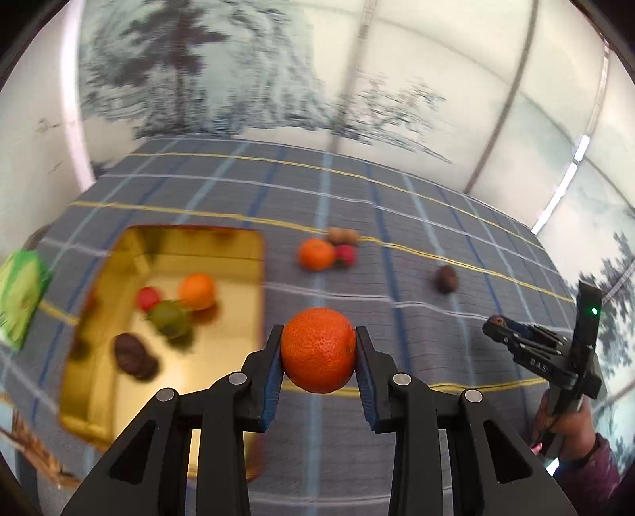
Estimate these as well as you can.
The depth of point column 191, row 405 is 62 mm.
Point column 118, row 328 appears at a camera distance of 191 mm.
Point column 327, row 85 sits 542 mm from the camera.
Between point column 516, row 351 and point column 327, row 85, the distance is 724 mm.
From where the picture was taken, point column 281, row 215 is about 362 mm away.
The camera sees point column 333, row 235 at a depth of 327 mm.
